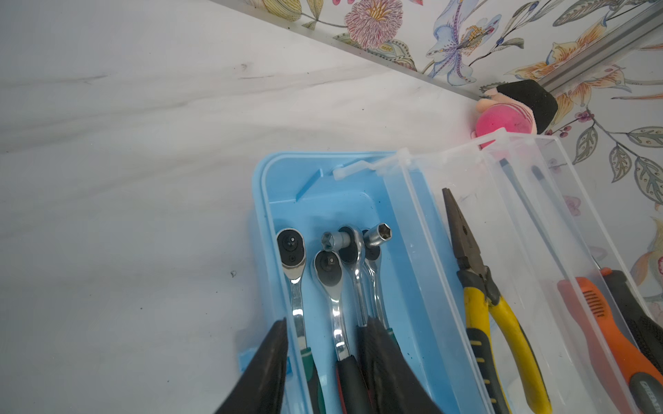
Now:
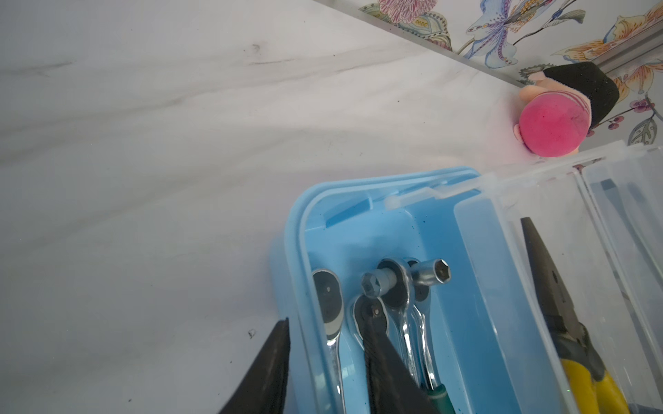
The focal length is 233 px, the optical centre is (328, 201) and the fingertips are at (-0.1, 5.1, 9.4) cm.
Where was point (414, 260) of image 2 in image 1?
[368, 229]
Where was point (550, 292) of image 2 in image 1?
[459, 240]
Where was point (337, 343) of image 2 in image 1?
[298, 285]
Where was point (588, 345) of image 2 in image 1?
[488, 279]
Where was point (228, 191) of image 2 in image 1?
[217, 171]
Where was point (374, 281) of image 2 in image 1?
[330, 238]
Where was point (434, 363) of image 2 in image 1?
[384, 310]
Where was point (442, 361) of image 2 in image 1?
[394, 312]
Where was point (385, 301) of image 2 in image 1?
[341, 256]
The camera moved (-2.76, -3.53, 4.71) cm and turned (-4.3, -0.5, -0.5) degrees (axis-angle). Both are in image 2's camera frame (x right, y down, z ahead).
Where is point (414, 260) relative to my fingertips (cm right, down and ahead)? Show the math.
In image 1: (368, 229)
Lens distortion: small
With the camera's turn undone = (368, 229) rotated by (4.3, 0.5, 0.5) degrees = (370, 212)
Parallax in y = 212 - 260 = -48 px
Pixels from centre = 212 - 201 = 11 px
Depth = (focal length * move down - pixels from centre * move ahead) / parallax = (233 * (-3.53) - 11 * 4.71) / (-48) = (-822.49 - 51.81) / (-48) = -874.3 / (-48) = 18.2 cm
Right of the camera ~ 6.7 cm
Down from the camera ~ 4.3 cm
Offset = (right, down, depth) - fingertips = (6.7, 4.3, 18.2) - (-0.1, 5.1, 9.4) = (6.8, -0.8, 8.8) cm
Between the fingers? no
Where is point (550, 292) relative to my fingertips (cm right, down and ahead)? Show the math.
In image 1: (459, 240)
Lens distortion: small
With the camera's turn undone = (459, 240) rotated by (4.3, 0.5, 0.5) degrees = (460, 224)
Parallax in x = 460 - 550 = -90 px
Pixels from centre = 460 - 328 = 132 px
Depth = (focal length * move right - pixels from centre * move ahead) / parallax = (233 * (-2.76) - 132 * 4.71) / (-90) = (-643.08 - 621.72) / (-90) = -1264.8 / (-90) = 14.1 cm
Right of the camera ~ 13.5 cm
Down from the camera ~ 5.2 cm
Offset = (right, down, depth) - fingertips = (13.5, 5.2, 14.1) - (-0.1, 5.1, 9.4) = (13.6, 0.1, 4.7) cm
Between the fingers? no
